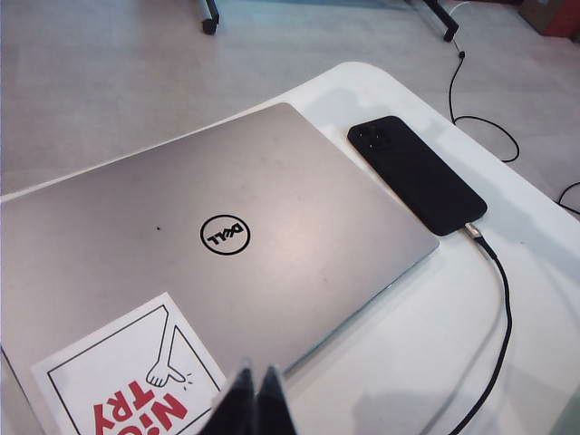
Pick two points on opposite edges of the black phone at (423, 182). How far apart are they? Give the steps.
Real size ≈ 16.1 cm
Edge pixels: (364, 123), (464, 223)
Size in pixels = √((464 - 364)² + (223 - 123)²) = 141 px
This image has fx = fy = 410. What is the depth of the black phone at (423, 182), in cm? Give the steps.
Depth = focal length · real size / size in pixels = 410 · 16.1 / 141 = 46.8 cm
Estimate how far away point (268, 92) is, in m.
1.635
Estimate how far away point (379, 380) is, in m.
0.308
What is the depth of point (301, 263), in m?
0.335
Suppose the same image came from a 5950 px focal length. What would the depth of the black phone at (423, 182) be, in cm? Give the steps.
Depth = focal length · real size / size in pixels = 5950 · 16.1 / 141 = 679.4 cm
